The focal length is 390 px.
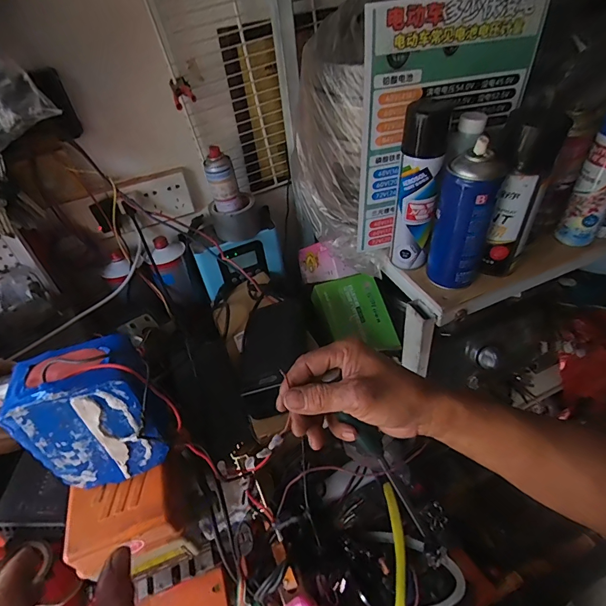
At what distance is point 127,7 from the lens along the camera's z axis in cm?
56.9

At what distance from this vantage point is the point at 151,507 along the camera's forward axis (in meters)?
0.41

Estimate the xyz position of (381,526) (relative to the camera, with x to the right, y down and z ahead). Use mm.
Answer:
(130, 373, 645)

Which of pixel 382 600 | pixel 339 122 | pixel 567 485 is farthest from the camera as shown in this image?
pixel 382 600

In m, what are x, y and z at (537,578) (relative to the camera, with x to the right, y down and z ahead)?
(0.671, 0.786, 1.107)

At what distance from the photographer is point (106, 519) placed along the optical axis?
1.329ft

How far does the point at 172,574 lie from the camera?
0.52 meters

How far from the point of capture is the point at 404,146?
0.47 metres

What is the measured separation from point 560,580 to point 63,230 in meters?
1.54

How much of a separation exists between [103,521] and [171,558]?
116mm

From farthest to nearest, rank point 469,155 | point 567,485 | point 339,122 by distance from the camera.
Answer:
point 339,122 > point 469,155 > point 567,485

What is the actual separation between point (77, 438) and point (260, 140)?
62.9 centimetres

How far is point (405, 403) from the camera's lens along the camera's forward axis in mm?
333

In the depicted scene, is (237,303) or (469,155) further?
(237,303)

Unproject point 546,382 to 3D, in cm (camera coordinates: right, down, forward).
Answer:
(53.8, 17.5, 85.5)

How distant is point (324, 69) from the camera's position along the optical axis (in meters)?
0.49

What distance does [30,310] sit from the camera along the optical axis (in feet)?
2.10

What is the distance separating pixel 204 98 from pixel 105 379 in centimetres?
57.4

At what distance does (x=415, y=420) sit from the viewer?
0.34 m

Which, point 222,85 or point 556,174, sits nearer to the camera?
point 556,174

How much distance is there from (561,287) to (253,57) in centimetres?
82.0

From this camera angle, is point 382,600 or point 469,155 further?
point 382,600

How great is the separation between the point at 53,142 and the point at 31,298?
0.846 feet
